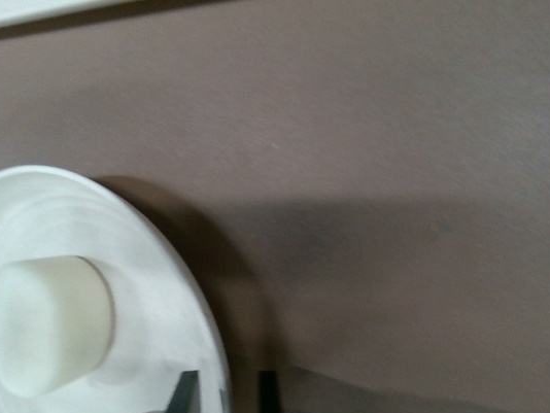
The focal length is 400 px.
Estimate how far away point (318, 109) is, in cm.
14.2
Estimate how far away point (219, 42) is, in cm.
15.5
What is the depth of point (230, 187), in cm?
16.1
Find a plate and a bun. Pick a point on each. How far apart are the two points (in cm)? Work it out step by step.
Plate: pixel (76, 206), depth ≈ 17.7 cm
Bun: pixel (50, 324), depth ≈ 15.5 cm
Offset in the image plane ≈ 4.9 cm
Depth offset = 17.7 − 15.5 = 2.2 cm
Distance = √(offset in the image plane² + depth offset²) = √(4.9² + 2.2²) = 5.4 cm
